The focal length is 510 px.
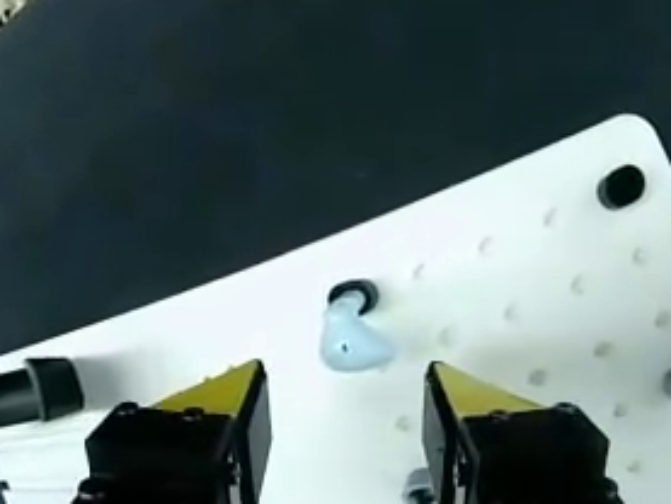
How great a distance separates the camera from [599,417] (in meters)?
0.128

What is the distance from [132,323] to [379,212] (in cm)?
9.4

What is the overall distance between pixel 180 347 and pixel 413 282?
80 millimetres

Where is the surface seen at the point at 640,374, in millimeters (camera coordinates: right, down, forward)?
(86, 38, 125)

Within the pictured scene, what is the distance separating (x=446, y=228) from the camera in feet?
0.464

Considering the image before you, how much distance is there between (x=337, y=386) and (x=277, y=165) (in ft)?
0.241

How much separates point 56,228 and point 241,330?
0.101 meters

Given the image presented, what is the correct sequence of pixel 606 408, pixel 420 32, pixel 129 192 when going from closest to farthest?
pixel 606 408, pixel 420 32, pixel 129 192

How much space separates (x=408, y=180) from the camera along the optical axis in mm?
155

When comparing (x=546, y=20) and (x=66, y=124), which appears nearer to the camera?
(x=546, y=20)

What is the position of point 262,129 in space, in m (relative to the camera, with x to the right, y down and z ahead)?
(-0.025, -0.041, 0.169)

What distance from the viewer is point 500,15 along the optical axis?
0.484 ft

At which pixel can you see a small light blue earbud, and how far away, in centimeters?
[350, 338], 11.6 centimeters

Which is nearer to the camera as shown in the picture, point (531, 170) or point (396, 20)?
point (531, 170)

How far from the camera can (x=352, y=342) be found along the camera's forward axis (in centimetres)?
11.5

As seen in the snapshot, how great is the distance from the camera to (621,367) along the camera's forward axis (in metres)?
0.127

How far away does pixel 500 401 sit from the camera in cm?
9.4

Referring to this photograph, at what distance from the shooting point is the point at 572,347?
131 millimetres

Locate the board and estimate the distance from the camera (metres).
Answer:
(531, 294), 0.134 metres
